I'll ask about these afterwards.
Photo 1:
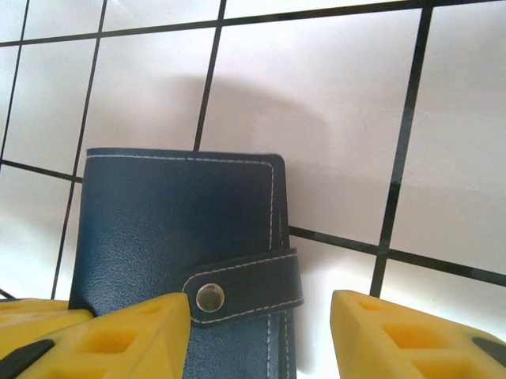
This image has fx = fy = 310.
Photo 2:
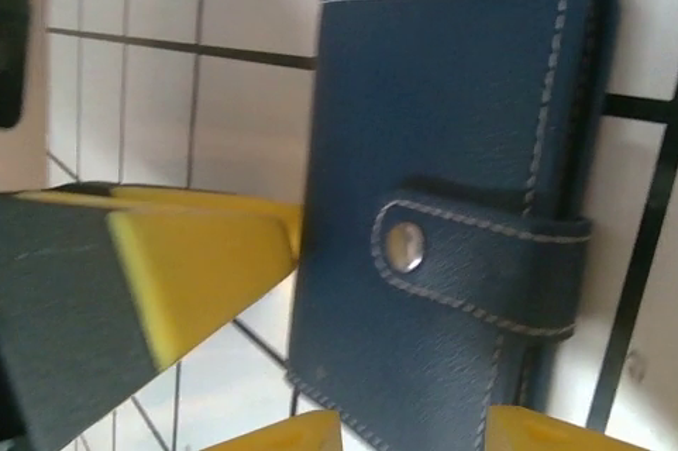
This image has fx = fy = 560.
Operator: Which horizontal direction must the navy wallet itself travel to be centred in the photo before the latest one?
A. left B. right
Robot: B
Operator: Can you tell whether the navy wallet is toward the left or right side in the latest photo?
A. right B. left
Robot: A
